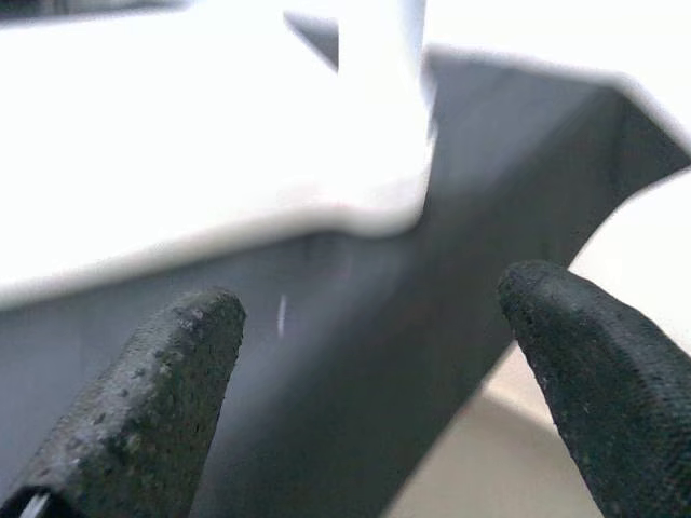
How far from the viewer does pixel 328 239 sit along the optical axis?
8.92 inches

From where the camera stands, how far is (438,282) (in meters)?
0.23

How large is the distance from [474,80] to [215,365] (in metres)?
0.33

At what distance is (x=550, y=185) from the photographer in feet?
0.95

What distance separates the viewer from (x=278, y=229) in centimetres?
23.1

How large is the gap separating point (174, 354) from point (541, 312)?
0.07m

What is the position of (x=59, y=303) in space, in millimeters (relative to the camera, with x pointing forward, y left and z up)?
(200, 133, -21)

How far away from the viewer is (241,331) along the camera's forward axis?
0.329 feet

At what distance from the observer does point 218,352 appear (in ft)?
0.27

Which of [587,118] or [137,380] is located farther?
[587,118]

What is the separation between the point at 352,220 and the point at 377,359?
0.240 ft

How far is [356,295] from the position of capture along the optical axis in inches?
7.96

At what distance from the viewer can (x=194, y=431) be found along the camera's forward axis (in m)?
0.07

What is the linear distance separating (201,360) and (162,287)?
5.64 inches

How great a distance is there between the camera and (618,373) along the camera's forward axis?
64mm

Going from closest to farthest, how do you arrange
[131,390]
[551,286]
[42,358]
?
[131,390], [551,286], [42,358]

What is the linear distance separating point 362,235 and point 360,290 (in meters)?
0.04

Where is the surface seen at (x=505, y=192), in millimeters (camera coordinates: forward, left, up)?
(257, -92, 39)

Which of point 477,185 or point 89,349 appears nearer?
point 89,349

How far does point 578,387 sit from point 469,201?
0.583ft

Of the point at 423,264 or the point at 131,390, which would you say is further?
the point at 423,264

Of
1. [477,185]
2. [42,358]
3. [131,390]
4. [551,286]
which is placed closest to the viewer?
[131,390]

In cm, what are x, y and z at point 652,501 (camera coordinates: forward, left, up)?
(6.1, -4.2, -3.4)
